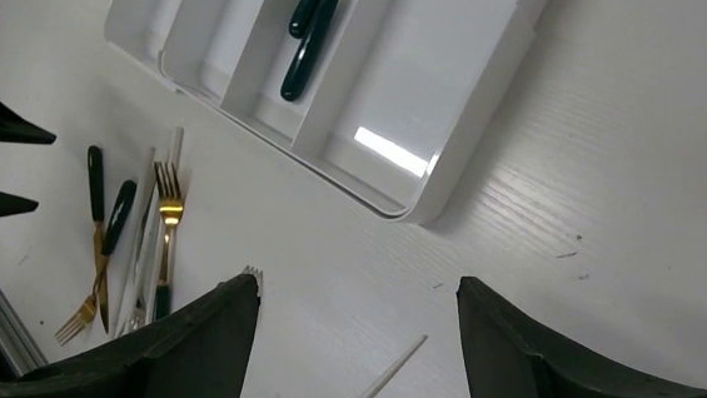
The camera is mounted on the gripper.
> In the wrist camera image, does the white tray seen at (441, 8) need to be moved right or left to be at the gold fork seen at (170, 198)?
left
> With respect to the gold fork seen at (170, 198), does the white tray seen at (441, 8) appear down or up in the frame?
up
